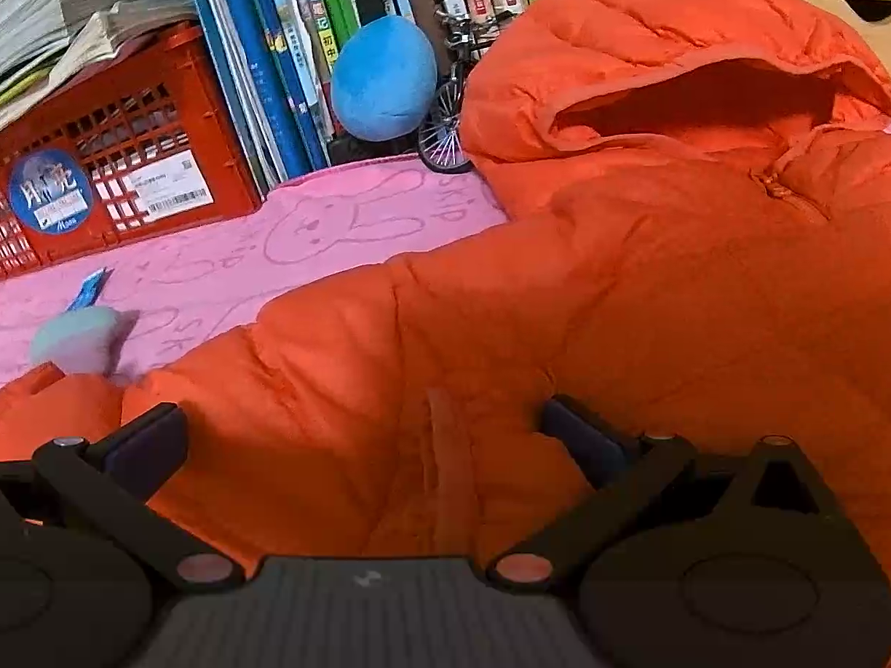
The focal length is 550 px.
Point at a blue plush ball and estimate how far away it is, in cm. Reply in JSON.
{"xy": [387, 68], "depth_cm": 29.4}
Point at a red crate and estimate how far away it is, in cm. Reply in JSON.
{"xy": [152, 108], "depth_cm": 33.7}
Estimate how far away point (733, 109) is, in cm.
20.0
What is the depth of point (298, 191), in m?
0.361
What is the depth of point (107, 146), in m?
0.357
